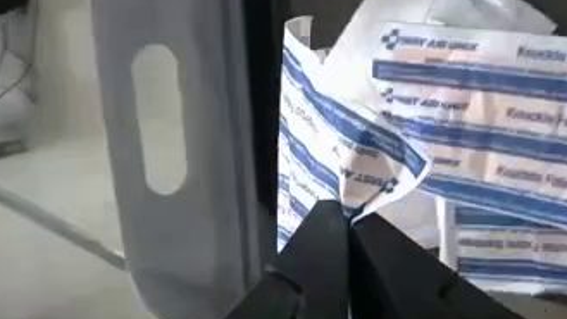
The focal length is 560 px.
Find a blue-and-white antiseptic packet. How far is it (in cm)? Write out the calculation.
Location: (547, 116)
Edge pixels: (482, 205), (525, 33)
Span in pixels = sqrt((525 - 482)**2 + (205 - 33)**2) = 177 px
Physical span ~ 5.3 cm
Depth = focal length * physical span / span in pixels = 560 * 5.3 / 177 = 16.8 cm
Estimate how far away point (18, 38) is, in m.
2.514
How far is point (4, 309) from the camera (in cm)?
339.5
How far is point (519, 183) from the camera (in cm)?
16.5
